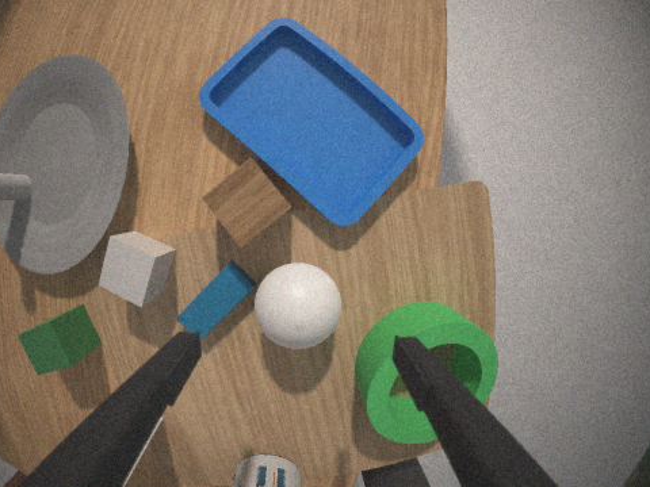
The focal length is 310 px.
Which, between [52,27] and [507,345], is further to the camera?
[507,345]

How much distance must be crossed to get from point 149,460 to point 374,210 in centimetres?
33.9

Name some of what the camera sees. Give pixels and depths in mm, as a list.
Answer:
- ball [297, 306]: 172 mm
- block [217, 299]: 209 mm
- plate [61, 163]: 190 mm
- cube [245, 202]: 178 mm
- tray [313, 119]: 210 mm

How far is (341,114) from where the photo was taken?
8.34 inches

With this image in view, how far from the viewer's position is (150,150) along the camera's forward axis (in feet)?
0.667

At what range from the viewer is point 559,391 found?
1.155m

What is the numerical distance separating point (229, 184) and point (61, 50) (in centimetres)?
24.2

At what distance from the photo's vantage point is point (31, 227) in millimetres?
189

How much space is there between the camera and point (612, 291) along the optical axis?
1.121m

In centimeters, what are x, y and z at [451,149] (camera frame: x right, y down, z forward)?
(42.2, -30.7, 93.8)

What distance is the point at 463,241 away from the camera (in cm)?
23.7

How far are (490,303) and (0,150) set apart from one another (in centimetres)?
48.5

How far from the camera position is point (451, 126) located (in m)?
0.929

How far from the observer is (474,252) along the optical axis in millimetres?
239

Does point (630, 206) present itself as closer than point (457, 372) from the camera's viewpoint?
No

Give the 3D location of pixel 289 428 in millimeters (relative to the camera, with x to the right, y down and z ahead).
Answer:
(-29, 166, 243)

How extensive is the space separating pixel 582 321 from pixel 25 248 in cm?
181.7
